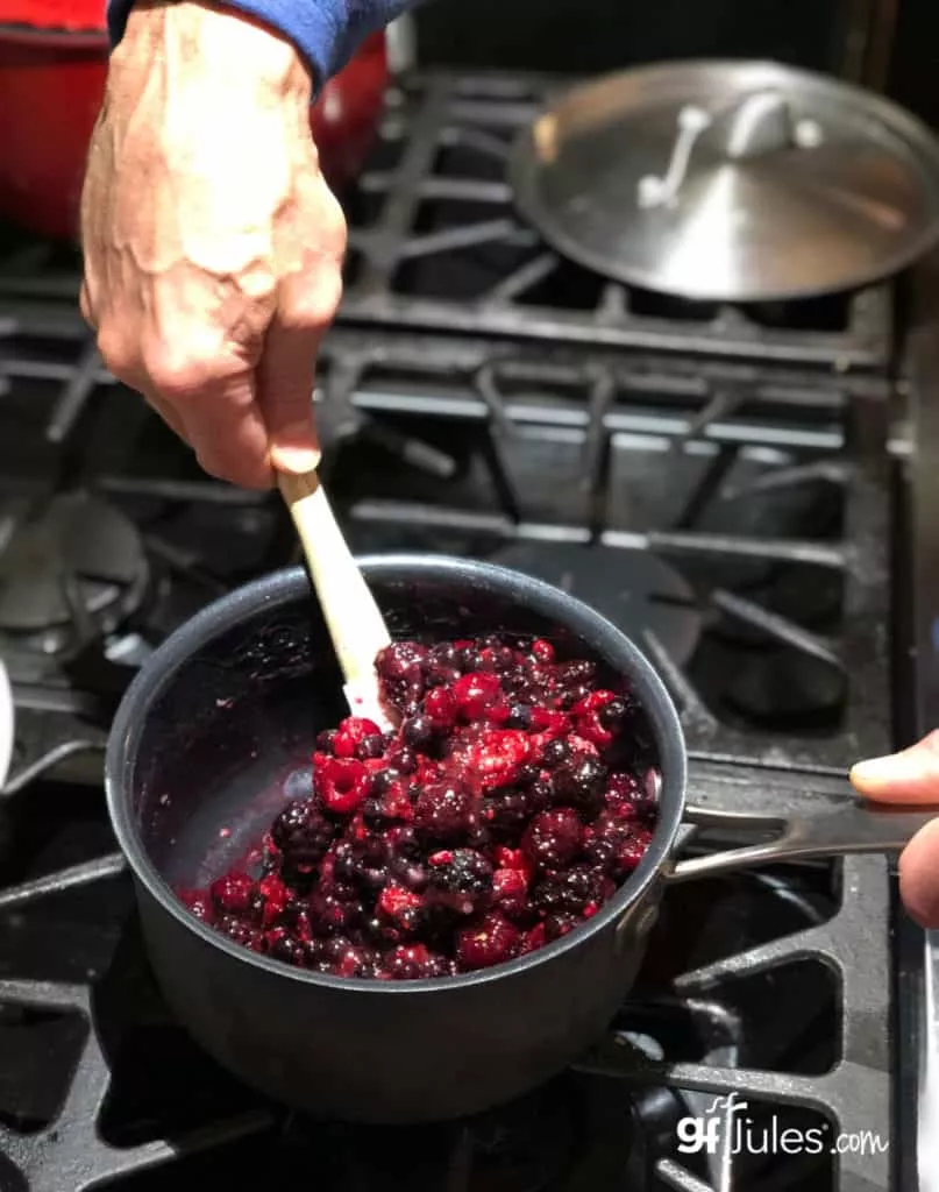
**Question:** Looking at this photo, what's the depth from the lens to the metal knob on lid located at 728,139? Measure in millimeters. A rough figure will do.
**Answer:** about 1059 mm

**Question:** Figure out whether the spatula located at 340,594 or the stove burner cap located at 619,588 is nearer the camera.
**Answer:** the spatula

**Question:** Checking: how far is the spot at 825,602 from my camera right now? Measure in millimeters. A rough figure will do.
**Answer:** about 847 mm

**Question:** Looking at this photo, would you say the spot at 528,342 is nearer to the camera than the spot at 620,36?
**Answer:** yes

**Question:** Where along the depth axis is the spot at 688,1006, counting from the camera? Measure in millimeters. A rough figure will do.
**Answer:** about 709 mm

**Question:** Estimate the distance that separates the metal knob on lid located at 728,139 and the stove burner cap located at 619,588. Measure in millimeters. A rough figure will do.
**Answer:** about 321 mm

